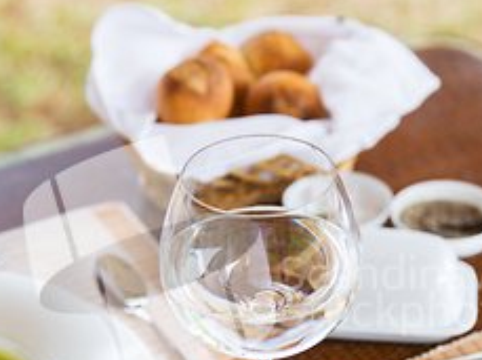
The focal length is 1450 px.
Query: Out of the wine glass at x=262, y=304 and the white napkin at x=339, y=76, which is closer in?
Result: the wine glass
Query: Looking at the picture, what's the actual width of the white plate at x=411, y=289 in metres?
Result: 0.080 m
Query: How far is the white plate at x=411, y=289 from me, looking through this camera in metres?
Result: 0.949 m
